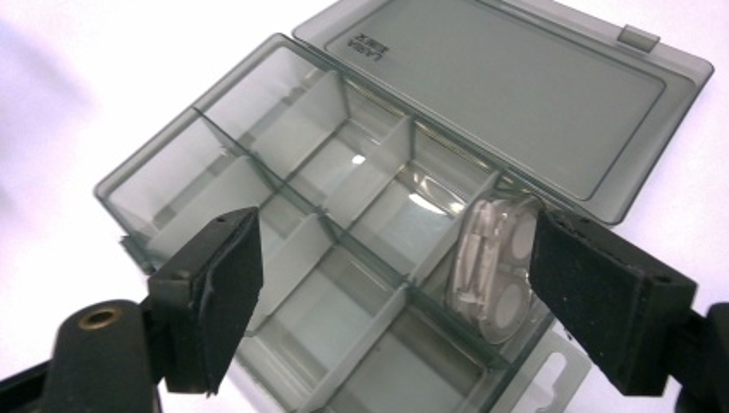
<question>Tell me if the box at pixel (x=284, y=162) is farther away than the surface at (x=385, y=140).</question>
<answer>Yes.</answer>
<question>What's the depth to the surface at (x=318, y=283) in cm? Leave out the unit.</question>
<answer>19.1</answer>
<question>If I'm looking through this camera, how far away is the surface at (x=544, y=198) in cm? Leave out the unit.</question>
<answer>15.6</answer>
